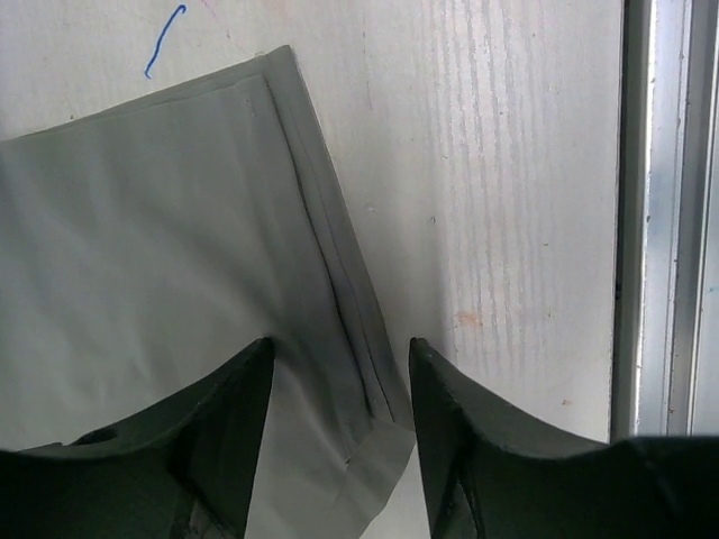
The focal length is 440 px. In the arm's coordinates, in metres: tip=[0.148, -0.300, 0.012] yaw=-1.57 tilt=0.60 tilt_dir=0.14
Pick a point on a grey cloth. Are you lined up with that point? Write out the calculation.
Grey cloth: pixel (175, 225)
Where the gripper would land if it went straight down: (344, 341)
Gap right in the image ≈ -0.056 m
Gap up in the image ≈ 0.040 m
Image right, in the arm's axes = (cos(yaw), sin(yaw)) = (cos(-1.57), sin(-1.57)) = (0.001, -1.000)
Image up, in the arm's axes = (-sin(yaw), cos(yaw)) = (1.000, 0.001)
Move = gap right * image right + gap up * image up = -0.056 * (0.001, -1.000) + 0.040 * (1.000, 0.001) = (0.040, 0.056) m
Goal = tip + move = (0.148, -0.300) + (0.040, 0.056) = (0.188, -0.244) m
Length of the move = sqrt(0.040^2 + 0.056^2) = 0.069 m
Lined up (within 0.02 m)? 0.069 >= 0.02, so no
